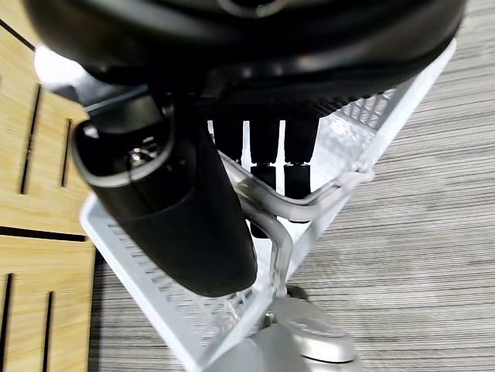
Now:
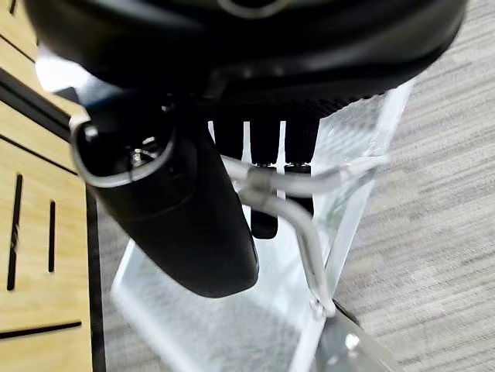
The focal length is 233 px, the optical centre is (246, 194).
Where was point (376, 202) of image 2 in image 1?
[396, 183]
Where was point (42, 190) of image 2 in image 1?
[59, 105]
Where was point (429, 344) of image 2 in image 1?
[407, 330]
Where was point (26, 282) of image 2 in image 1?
[38, 189]
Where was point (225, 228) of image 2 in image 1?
on the gripper
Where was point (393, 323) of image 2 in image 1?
[378, 302]
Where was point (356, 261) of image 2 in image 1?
[358, 238]
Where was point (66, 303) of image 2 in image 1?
[74, 217]
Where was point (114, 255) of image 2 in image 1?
hidden
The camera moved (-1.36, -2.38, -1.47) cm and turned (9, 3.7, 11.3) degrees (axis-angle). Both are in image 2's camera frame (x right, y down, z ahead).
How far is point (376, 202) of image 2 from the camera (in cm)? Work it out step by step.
Same point in image 1: (396, 183)
Lens distortion: small
Without the rotation = (396, 183) rotated by (-9, -3.7, -11.3) degrees = (374, 193)
Parallax in y = 193 - 202 = -9 px, too small to triangulate
Depth by eye ≈ 61.8 cm
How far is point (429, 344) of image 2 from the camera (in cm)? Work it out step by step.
Same point in image 1: (407, 330)
Lens distortion: small
Without the rotation = (407, 330) rotated by (-9, -3.7, -11.3) degrees = (428, 340)
Parallax in y = 340 - 344 = -4 px, too small to triangulate
Depth by eye ≈ 49.0 cm
